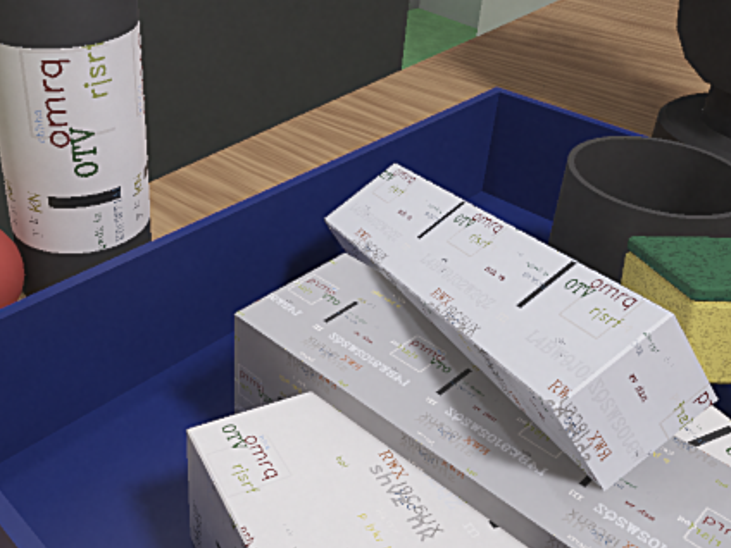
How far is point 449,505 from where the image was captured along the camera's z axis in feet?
0.916

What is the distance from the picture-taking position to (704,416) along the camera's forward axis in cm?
32.8

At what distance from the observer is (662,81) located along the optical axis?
778mm

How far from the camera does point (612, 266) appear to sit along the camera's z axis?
41.3 cm

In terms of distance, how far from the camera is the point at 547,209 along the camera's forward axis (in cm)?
55.1

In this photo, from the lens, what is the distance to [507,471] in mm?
279

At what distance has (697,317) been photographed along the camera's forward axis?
329mm

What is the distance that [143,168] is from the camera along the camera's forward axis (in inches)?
16.59

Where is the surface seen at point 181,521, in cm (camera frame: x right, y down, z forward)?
(-7.4, 9.8, 33.1)

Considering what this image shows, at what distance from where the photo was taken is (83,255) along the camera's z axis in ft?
1.355
